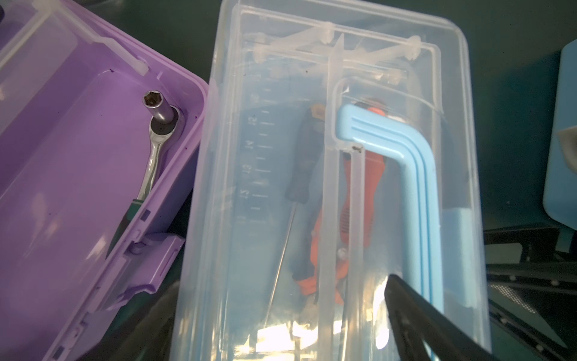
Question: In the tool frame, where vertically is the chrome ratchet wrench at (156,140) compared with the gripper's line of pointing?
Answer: up by 2.9 centimetres

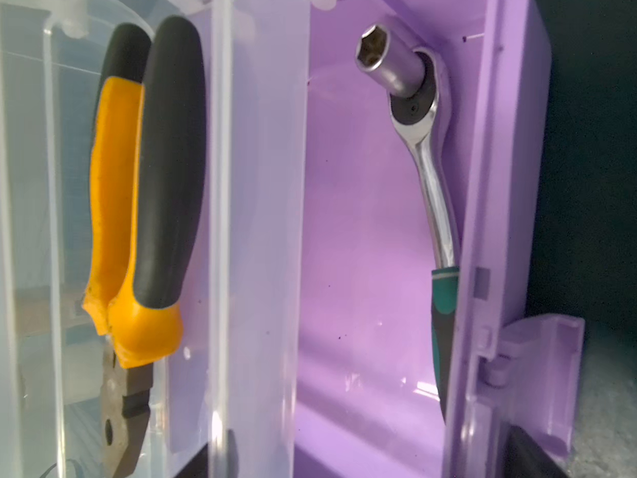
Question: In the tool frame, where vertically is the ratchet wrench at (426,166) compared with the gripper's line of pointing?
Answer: up by 5.6 centimetres

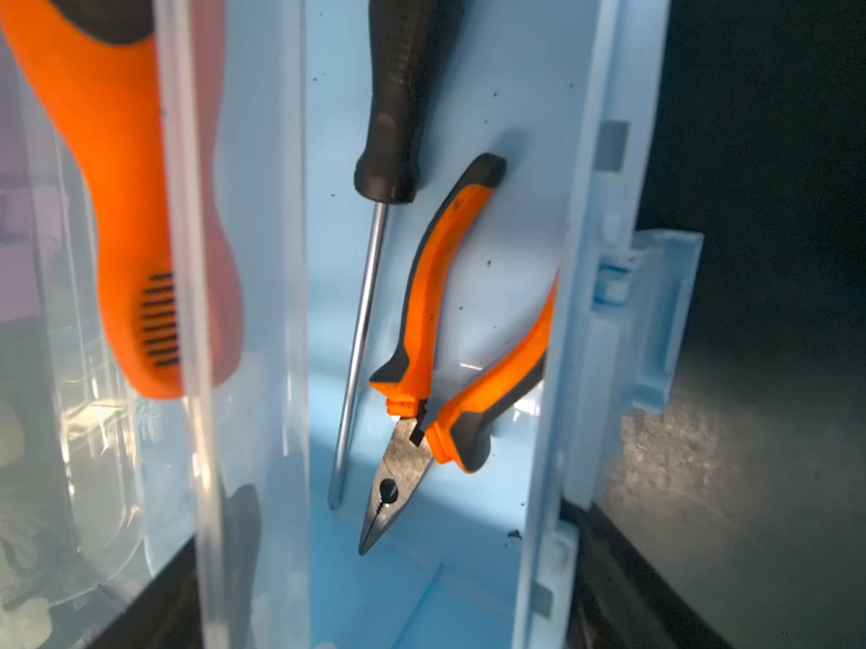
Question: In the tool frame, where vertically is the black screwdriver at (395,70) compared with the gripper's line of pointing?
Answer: up by 8.3 centimetres

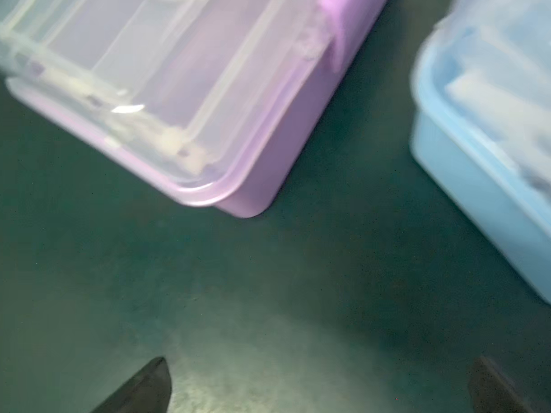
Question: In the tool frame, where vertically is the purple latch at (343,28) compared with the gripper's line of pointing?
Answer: up by 9.5 centimetres

